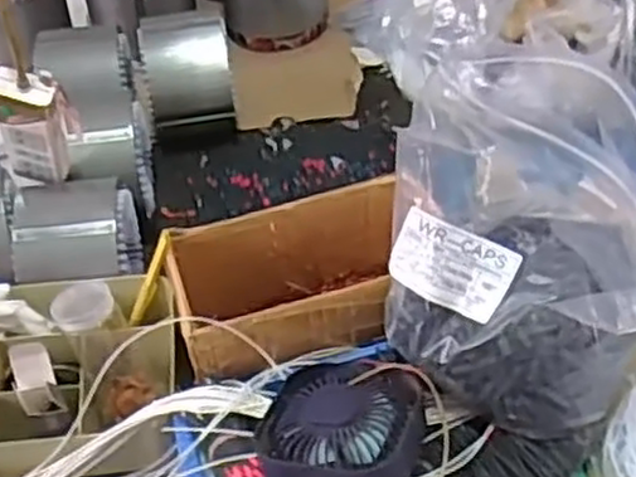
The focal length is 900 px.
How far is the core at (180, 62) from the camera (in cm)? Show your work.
Edges: (178, 14), (192, 121)
True span ~ 14.3 cm
Apparent span = sqrt((192 - 178)**2 + (121 - 14)**2) = 108 px
Distance = focal length * true span / apparent span = 900 * 14.3 / 108 = 119.2 cm
